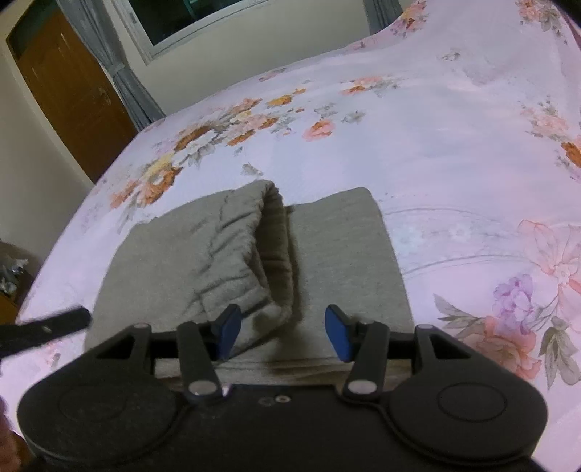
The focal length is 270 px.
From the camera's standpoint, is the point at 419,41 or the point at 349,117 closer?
the point at 349,117

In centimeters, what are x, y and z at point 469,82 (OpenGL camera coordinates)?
(37.2, 33.2, -37.2)

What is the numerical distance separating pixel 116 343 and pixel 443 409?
95mm

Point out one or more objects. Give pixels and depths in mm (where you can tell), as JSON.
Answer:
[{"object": "grey curtain", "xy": [119, 69], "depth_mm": 1375}, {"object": "dark window", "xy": [189, 17]}]

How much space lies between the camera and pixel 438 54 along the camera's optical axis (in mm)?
448

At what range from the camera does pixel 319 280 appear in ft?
0.75

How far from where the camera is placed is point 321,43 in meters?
1.47

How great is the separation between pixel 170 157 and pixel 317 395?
712 millimetres

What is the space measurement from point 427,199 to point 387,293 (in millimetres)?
120

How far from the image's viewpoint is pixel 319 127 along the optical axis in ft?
1.41

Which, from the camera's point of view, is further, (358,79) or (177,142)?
(177,142)

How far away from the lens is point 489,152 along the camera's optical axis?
25.6cm

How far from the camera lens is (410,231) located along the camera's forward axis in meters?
0.23

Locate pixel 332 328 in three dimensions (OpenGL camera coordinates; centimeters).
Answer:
(2.1, -3.7, -11.6)

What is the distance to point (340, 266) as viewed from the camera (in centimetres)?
22.9

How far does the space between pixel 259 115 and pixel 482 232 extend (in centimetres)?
55.1

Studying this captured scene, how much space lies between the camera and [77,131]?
178.2 cm

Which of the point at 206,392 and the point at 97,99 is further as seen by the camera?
the point at 97,99
